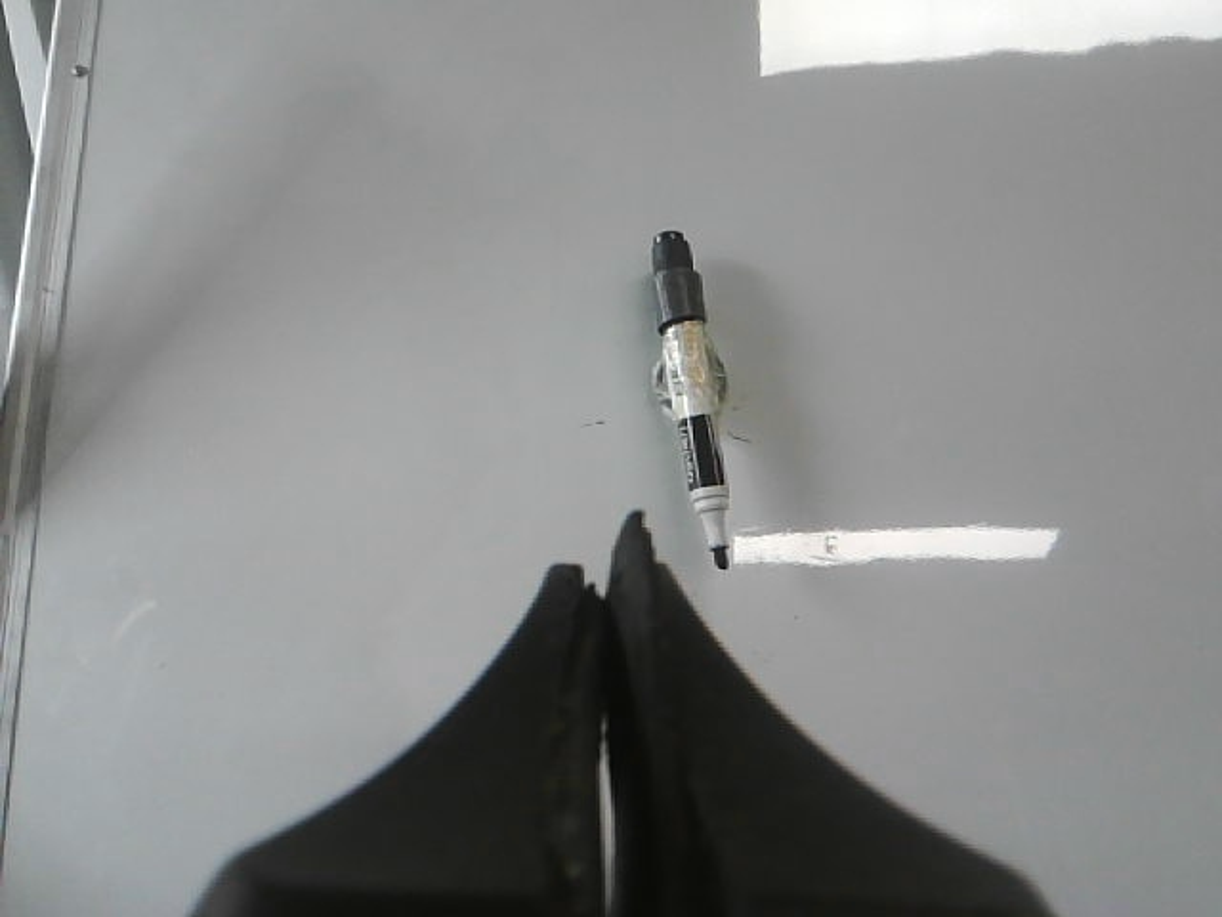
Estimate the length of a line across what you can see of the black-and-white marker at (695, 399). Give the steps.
Real size ≈ 2.6 cm
Edges: (660, 400), (726, 399)
Apparent size = √((726 − 660)² + (400 − 399)²) = 66 px
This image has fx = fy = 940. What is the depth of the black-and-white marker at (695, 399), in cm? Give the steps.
Depth = focal length × real size ÷ apparent size = 940 × 2.6 ÷ 66 = 37.0 cm
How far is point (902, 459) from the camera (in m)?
0.379
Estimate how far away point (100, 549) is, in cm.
38.8
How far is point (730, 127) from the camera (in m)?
0.407
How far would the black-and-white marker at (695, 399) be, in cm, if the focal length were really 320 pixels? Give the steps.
Depth = focal length × real size ÷ apparent size = 320 × 2.6 ÷ 66 = 12.6 cm
